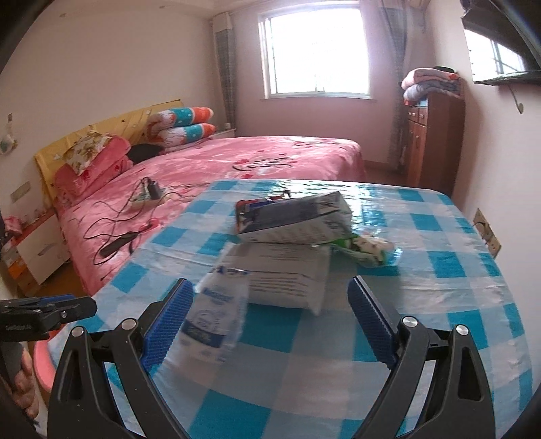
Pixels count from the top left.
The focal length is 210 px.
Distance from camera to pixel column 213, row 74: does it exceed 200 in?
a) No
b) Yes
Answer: a
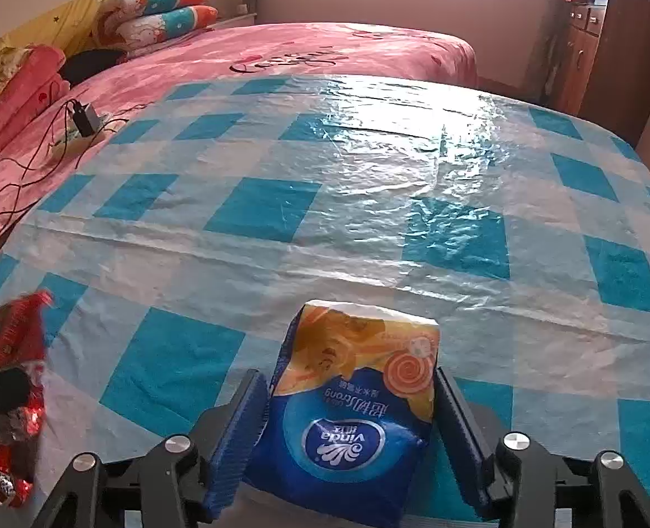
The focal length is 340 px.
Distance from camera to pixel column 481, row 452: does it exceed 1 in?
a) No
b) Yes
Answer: b
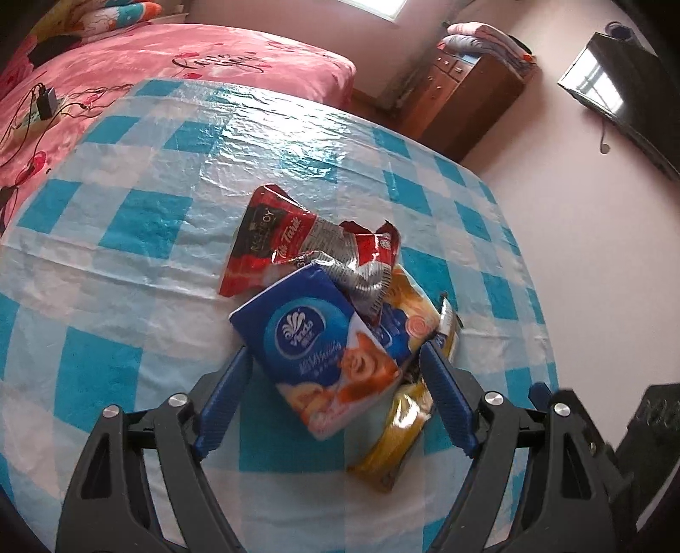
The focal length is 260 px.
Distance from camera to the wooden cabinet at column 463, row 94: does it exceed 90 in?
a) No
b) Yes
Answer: a
